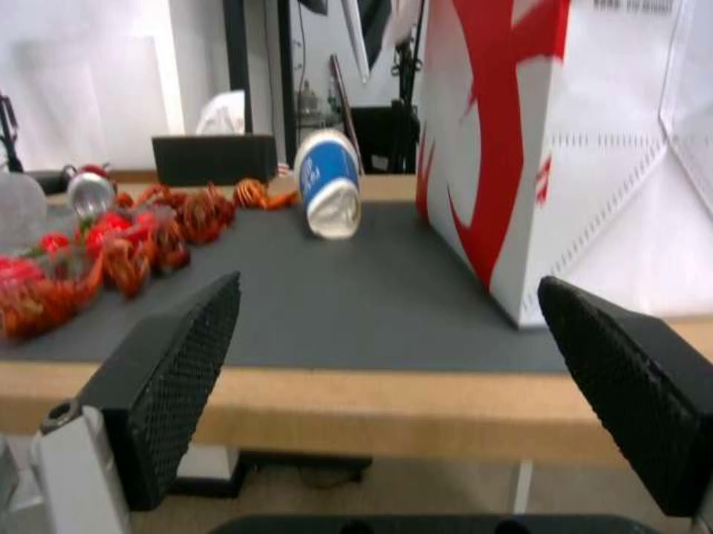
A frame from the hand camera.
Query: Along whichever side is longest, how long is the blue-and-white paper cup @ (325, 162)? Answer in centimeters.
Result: 13.2 cm
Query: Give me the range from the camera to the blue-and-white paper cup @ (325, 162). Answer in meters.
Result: 0.453 m
